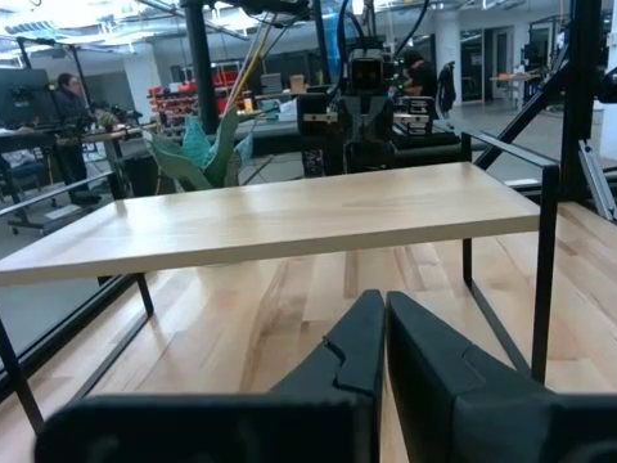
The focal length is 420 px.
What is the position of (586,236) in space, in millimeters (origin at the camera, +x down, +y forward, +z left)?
(7, 631, -450)

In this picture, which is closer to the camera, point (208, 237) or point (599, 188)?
point (208, 237)

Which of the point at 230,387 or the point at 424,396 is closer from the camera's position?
the point at 424,396

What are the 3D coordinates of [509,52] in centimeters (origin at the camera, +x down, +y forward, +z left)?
(-142.9, 317.6, -160.4)

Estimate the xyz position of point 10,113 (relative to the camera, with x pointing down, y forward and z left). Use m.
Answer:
(-1.010, 3.800, 2.542)

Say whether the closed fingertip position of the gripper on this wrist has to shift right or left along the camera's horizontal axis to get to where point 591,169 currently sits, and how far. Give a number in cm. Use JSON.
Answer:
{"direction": "right", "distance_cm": 51.7}

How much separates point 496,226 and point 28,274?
1.199ft

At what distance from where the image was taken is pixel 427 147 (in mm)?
737

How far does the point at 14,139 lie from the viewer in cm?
376.6

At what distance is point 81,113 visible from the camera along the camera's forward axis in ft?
12.727

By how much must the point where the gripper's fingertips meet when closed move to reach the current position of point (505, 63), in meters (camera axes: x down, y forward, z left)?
(-1.367, 3.097, -1.566)

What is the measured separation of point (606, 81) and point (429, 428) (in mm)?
1103

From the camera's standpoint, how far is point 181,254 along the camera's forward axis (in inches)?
14.02

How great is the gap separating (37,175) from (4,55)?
1.052m

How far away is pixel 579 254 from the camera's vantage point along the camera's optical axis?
58.7 cm

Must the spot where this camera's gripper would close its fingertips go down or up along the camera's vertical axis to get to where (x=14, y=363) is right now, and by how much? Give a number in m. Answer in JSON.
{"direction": "down", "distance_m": 0.091}

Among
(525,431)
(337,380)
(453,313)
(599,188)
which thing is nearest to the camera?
(525,431)

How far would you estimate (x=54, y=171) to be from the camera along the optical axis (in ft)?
12.723

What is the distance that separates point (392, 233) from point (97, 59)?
425.4 centimetres

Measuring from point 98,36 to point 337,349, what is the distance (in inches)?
174.10

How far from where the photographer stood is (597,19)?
693 mm

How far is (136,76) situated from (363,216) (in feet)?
13.388

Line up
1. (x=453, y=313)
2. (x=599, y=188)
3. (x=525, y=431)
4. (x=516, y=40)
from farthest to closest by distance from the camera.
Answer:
1. (x=516, y=40)
2. (x=599, y=188)
3. (x=453, y=313)
4. (x=525, y=431)

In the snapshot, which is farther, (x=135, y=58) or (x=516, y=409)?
(x=135, y=58)

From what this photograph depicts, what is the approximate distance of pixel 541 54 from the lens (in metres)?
3.129

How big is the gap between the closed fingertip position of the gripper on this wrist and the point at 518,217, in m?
0.250

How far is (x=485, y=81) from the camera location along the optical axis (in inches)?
128.86
